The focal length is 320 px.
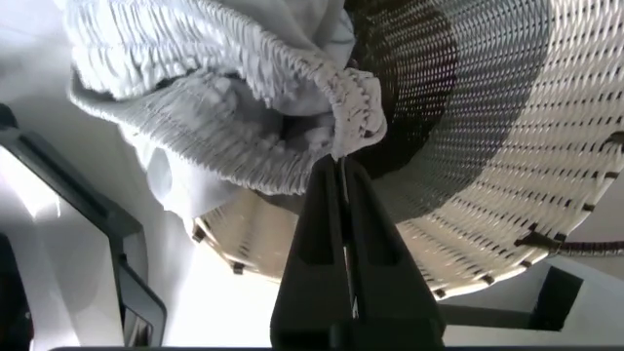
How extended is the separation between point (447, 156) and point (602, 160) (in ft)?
0.642

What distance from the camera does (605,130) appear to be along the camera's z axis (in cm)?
30.1

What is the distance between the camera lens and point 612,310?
846mm

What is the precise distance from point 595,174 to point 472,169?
0.446 feet

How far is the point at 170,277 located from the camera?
1.949 feet

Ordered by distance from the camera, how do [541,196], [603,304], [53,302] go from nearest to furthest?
[541,196], [53,302], [603,304]

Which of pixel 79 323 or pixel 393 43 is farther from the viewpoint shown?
pixel 393 43

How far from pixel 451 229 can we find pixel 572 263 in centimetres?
72.4

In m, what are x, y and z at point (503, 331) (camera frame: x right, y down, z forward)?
(0.540, 0.437, 0.856)

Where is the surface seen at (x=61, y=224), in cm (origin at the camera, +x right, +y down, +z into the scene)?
(-28.7, 5.9, 36.0)

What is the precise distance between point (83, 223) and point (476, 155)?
1.656 ft

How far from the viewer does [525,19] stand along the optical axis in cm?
43.1

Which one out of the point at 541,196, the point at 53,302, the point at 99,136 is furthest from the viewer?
the point at 99,136

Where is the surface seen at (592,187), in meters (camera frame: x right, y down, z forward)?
(0.252, 0.012, 0.274)

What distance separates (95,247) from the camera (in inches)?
15.08

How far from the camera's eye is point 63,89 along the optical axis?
0.513 meters

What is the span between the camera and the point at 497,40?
0.473 m

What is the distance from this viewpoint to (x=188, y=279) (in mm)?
605

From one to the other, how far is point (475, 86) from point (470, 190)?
21.2 cm

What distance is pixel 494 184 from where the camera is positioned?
36.0 cm

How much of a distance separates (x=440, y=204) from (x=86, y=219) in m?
0.428

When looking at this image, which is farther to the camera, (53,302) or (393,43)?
(393,43)

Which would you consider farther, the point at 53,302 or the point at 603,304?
the point at 603,304
